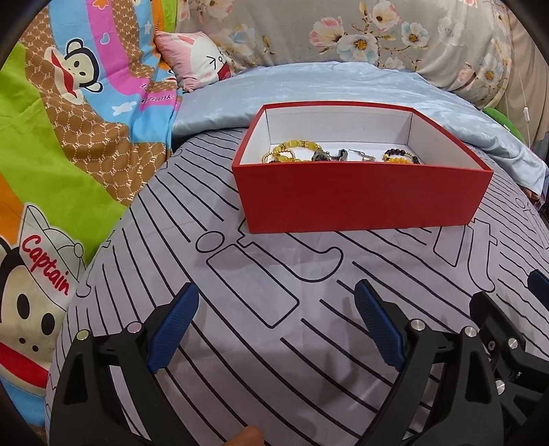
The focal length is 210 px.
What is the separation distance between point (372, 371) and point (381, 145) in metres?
0.293

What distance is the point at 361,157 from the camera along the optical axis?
25.2cm

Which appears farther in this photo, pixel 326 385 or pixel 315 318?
pixel 315 318

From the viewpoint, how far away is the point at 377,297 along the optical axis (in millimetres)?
89

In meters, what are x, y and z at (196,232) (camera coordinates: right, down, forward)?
(-0.073, 0.009, 0.187)

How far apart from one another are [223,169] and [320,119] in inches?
5.99

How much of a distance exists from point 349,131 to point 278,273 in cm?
23.9

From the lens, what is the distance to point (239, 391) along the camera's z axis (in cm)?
9.4

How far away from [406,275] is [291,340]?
0.096 m

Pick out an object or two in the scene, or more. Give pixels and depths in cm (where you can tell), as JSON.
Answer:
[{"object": "pink pillow", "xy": [195, 58], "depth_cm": 63.1}, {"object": "red box", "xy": [360, 195], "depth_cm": 14.1}, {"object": "cartoon monkey blanket", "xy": [68, 113]}, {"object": "dark bead bracelet", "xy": [399, 153]}, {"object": "pale blue quilt", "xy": [308, 88], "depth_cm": 44.9}]

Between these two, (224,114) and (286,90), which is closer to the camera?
(224,114)

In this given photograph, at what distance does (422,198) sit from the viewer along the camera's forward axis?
136 millimetres

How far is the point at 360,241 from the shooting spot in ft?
0.527

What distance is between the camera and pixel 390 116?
0.817 ft

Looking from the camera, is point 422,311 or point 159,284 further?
point 159,284

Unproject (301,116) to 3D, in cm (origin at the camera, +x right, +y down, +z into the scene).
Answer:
(3.8, -14.9, 26.9)

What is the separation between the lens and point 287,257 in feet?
0.520

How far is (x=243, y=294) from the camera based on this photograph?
14.1cm
